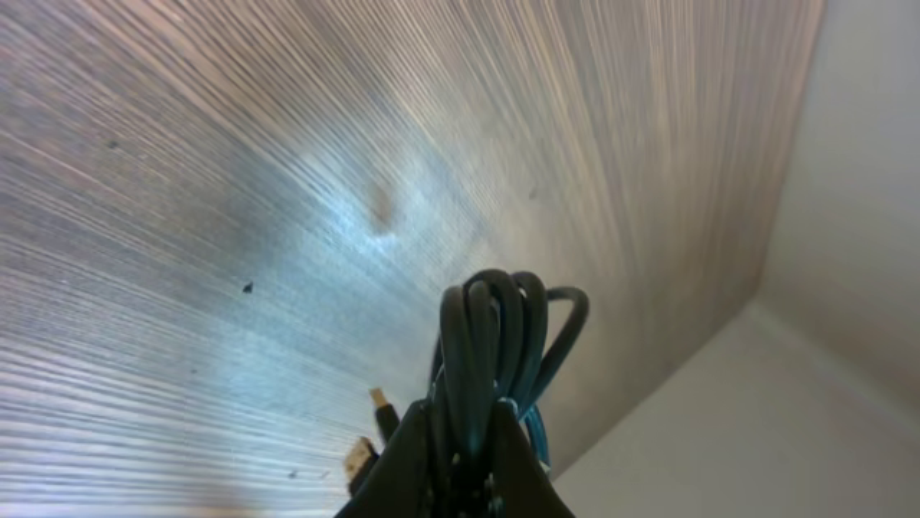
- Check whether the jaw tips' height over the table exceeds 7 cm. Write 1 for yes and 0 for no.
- 1.
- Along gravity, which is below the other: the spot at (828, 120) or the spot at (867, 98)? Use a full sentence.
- Of the spot at (828, 120) and the spot at (867, 98), the spot at (828, 120) is lower.
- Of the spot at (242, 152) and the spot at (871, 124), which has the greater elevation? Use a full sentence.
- The one that's higher is the spot at (871, 124).
